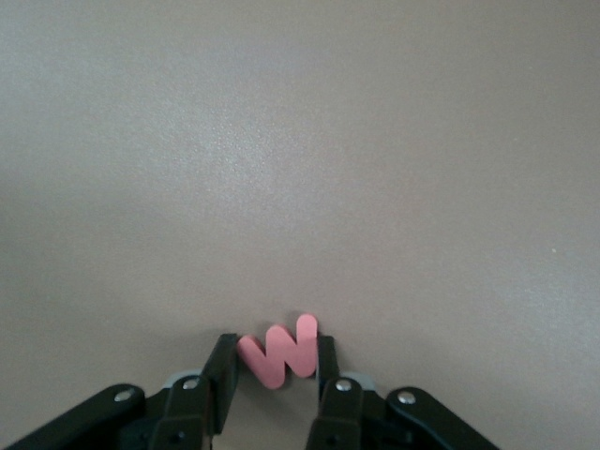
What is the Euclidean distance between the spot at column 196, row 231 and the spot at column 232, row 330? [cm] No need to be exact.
5 centimeters
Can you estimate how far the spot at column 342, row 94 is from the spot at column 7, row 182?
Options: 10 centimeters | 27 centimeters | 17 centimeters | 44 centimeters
17 centimeters
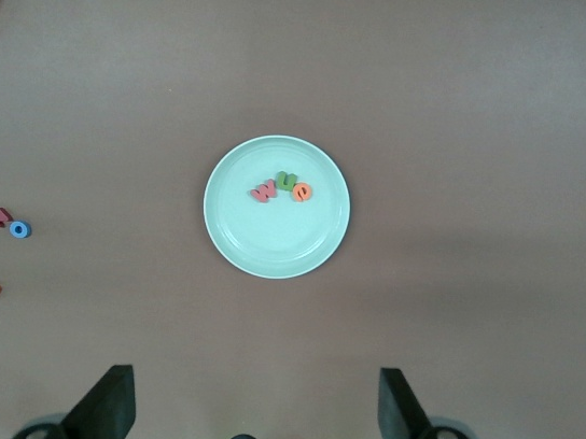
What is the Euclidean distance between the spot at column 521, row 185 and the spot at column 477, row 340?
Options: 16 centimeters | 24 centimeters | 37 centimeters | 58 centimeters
24 centimeters
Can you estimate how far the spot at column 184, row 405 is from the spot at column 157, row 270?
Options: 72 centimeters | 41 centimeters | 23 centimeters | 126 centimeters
23 centimeters
